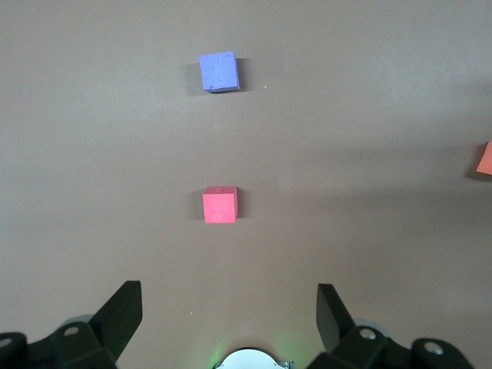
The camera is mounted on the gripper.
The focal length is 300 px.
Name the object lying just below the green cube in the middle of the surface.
No green cube there; it's pink.
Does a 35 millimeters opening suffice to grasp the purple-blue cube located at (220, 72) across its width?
nope
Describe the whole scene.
A plain grey-brown surface holds a few small coloured blocks, spread well apart. Two black gripper fingers reach in from the bottom corners, with a rounded white part and a faint green glow between them. Soft shadows fall around the blocks.
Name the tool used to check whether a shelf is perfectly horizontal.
A spirit level
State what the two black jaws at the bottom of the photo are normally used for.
They are normally used for gripping and holding objects.
